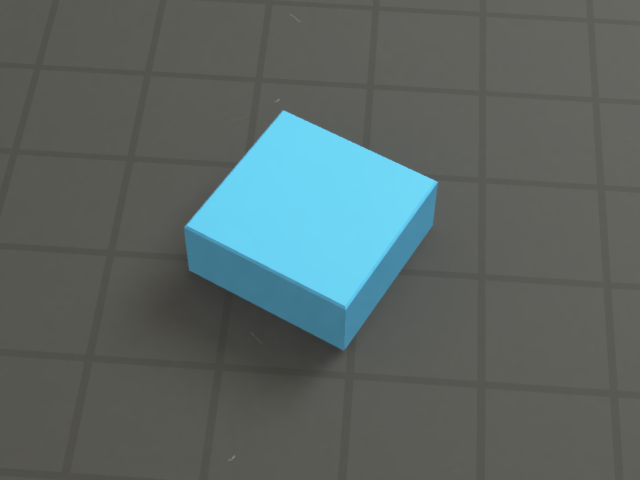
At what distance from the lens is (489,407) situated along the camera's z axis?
454mm

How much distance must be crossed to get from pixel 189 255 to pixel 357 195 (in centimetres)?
6.3

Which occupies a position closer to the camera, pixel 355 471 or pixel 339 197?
pixel 355 471

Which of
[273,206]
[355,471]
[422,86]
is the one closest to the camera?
[355,471]

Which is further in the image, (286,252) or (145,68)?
(145,68)

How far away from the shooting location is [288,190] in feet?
1.558

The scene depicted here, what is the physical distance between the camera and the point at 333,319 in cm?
45.5

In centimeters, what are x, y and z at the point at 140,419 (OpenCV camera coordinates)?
(-6.0, 6.0, 45.1)

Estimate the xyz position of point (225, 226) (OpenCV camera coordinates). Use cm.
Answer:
(-3.2, -0.5, 46.5)

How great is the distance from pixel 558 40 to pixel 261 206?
16.3cm

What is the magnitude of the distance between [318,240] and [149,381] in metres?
0.075

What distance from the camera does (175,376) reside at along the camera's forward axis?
0.461 metres

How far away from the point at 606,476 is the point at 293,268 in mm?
123

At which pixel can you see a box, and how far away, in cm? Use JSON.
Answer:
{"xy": [311, 228], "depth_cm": 46.5}

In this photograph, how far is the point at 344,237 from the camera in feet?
1.519

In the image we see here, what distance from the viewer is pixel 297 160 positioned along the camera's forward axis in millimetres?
483

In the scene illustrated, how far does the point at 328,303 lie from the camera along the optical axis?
0.449 meters

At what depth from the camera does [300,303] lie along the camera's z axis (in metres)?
0.459
